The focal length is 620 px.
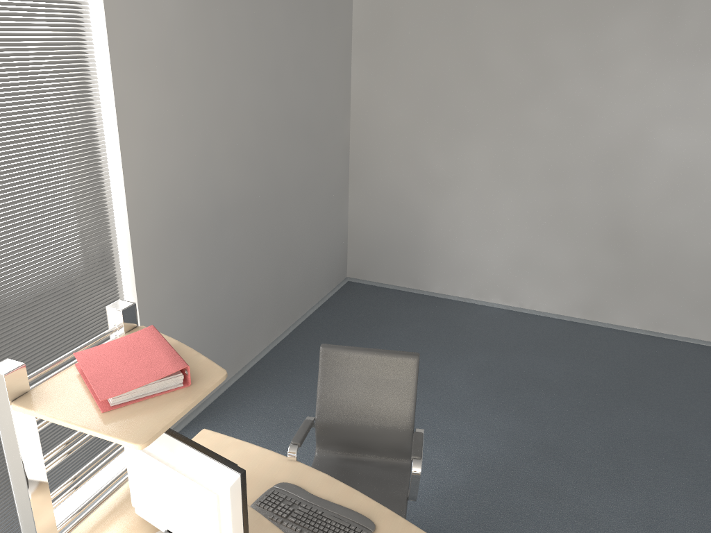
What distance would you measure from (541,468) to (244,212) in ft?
8.56

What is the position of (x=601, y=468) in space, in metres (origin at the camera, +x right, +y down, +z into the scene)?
(1.52, 1.25, 3.80)

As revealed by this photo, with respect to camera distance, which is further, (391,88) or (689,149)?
(391,88)

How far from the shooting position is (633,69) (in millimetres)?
4904

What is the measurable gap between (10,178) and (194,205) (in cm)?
125

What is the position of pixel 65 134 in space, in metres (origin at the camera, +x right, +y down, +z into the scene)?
(-1.38, -0.63, 2.93)

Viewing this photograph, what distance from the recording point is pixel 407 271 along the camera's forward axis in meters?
6.25

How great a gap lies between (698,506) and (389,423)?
1971 mm

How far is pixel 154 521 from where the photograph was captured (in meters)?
2.02

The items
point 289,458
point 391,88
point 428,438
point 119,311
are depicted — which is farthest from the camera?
point 391,88

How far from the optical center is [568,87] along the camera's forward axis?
513 centimetres

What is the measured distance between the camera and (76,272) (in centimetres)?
314

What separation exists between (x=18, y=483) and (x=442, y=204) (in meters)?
4.58

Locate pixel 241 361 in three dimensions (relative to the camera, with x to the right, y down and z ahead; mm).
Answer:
(-872, 728, 4729)

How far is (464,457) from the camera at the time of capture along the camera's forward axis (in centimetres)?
387

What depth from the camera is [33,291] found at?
2.91 meters

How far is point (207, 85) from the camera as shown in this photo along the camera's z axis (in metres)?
3.78

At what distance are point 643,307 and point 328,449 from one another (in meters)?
3.65

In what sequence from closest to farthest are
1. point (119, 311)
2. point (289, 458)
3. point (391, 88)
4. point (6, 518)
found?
point (119, 311) < point (289, 458) < point (6, 518) < point (391, 88)

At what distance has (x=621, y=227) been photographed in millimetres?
5325

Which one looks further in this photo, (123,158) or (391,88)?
(391,88)

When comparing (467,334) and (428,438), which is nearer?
(428,438)

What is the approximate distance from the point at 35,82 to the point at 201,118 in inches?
45.0
